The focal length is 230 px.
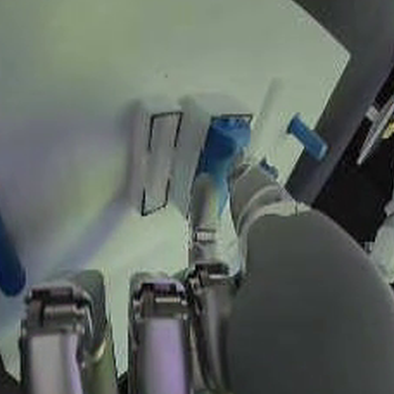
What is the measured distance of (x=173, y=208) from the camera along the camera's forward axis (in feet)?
0.61

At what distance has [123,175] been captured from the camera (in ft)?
0.44

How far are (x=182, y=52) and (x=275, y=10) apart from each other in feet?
0.24

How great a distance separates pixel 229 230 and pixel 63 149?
0.727 feet

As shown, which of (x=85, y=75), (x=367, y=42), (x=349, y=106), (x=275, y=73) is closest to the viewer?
(x=85, y=75)

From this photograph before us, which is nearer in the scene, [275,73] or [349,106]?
[275,73]

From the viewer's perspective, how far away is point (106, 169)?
124 millimetres

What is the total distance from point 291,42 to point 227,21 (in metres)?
0.07

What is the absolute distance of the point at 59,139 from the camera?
0.317 ft

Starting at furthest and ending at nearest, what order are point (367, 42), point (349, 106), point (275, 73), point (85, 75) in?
point (349, 106) → point (367, 42) → point (275, 73) → point (85, 75)

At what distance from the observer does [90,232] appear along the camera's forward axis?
13.6 centimetres

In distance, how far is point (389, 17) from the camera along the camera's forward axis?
0.27 m

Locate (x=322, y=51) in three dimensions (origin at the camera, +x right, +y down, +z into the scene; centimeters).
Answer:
(11.8, -12.4, 19.8)

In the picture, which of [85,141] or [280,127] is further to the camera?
[280,127]

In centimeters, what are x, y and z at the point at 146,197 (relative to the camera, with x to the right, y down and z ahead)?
(-3.0, 0.0, 13.8)

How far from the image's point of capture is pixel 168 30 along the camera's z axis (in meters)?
0.10

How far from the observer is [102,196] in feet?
0.43

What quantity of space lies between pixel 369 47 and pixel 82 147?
399mm

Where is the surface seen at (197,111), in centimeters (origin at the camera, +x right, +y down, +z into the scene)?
(0.0, -3.7, 12.5)

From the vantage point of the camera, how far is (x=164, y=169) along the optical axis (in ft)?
0.45

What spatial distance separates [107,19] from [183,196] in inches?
3.81

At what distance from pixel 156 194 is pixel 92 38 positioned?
79mm
